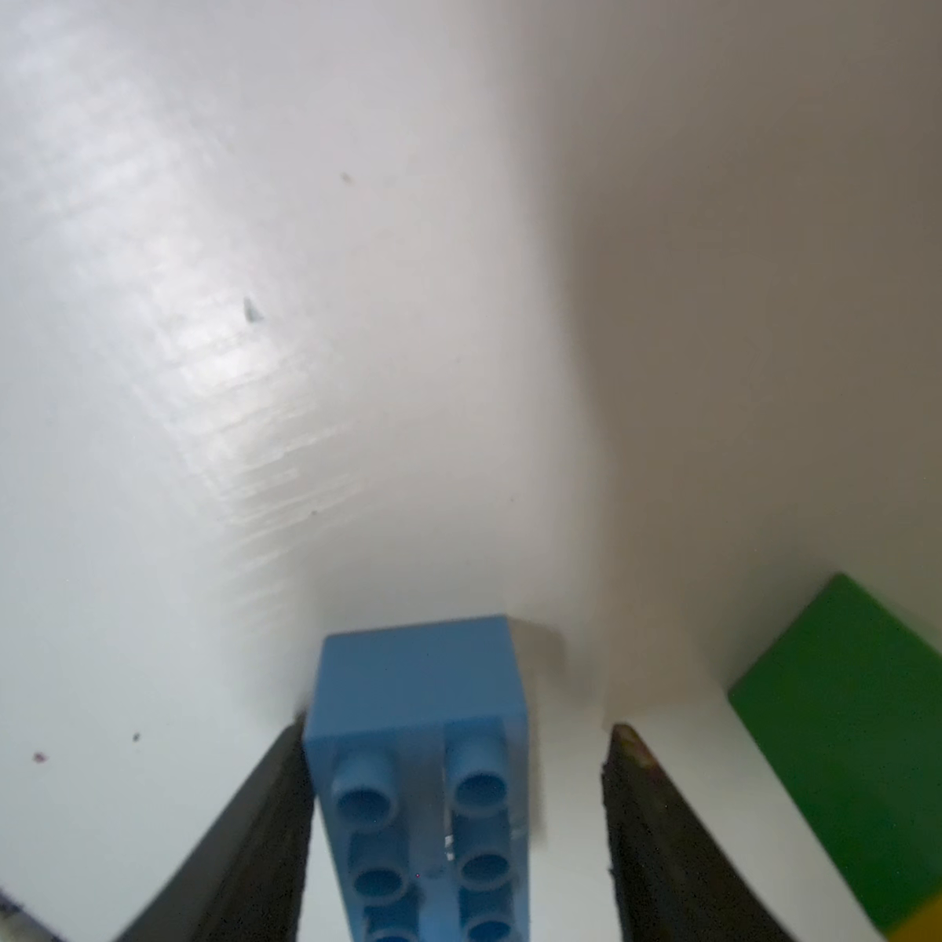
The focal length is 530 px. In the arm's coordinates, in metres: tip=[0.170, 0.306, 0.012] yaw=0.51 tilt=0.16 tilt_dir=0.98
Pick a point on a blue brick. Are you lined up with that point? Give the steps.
Blue brick: pixel (420, 677)
Spot straight below the gripper: (458, 764)
Gap right in the image ≈ -0.007 m
Gap up in the image ≈ 0.024 m
Image right, in the arm's axes = (cos(yaw), sin(yaw)) = (cos(0.51), sin(0.51)) = (0.873, 0.488)
Image up, in the arm's axes = (-sin(yaw), cos(yaw)) = (-0.488, 0.873)
Move = gap right × image right + gap up × image up = -0.007 × (0.873, 0.488) + 0.024 × (-0.488, 0.873) = (-0.018, 0.018) m
Target = tip + move = (0.170, 0.306) + (-0.018, 0.018) = (0.152, 0.324) m
Distance to move = √((-0.018)² + 0.018²) = 0.025 m
Lined up (within 0.02 m)? 0.025 ≥ 0.02, so no
